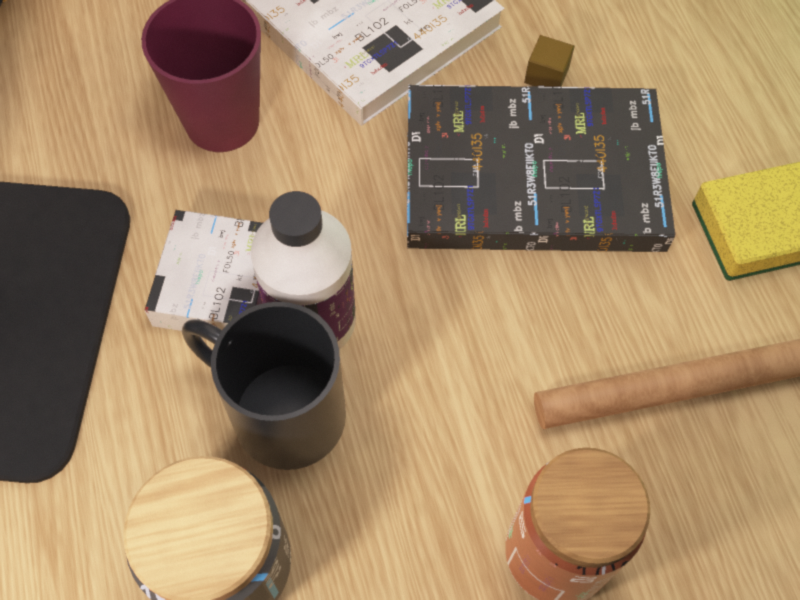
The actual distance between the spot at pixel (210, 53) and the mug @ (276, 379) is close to 10.1 inches.
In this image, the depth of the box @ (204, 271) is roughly 26.7 inches.
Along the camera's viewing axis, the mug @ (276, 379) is 26.3 inches out.
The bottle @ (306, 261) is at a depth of 22.9 inches.
